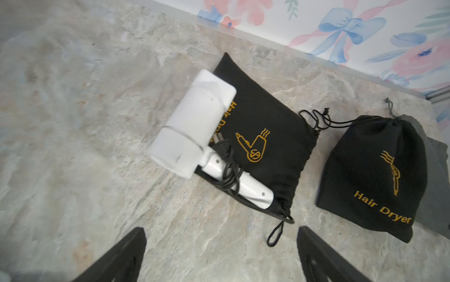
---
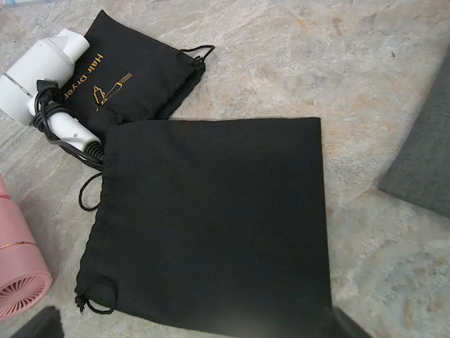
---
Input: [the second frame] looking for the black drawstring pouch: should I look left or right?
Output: Left.
